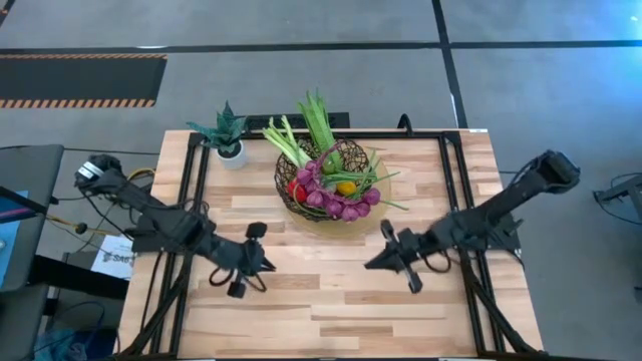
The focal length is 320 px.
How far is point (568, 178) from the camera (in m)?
0.694
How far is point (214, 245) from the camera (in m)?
0.637
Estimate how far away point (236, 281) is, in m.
0.740
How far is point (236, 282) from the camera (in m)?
0.738
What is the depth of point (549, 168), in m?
0.718
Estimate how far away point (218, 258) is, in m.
0.640
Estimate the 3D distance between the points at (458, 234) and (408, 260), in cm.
12.9
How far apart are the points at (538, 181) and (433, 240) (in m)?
0.254
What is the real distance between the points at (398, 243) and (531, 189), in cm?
30.8
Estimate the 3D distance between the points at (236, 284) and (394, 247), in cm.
37.6
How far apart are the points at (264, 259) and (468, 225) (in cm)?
49.8
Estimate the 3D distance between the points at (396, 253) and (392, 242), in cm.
2.8
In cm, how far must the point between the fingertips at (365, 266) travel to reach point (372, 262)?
1.9
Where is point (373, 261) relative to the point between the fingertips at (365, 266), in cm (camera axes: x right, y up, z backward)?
1.8, 1.3, 0.4
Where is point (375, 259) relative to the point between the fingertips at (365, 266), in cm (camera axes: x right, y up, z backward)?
2.3, 1.7, 0.3
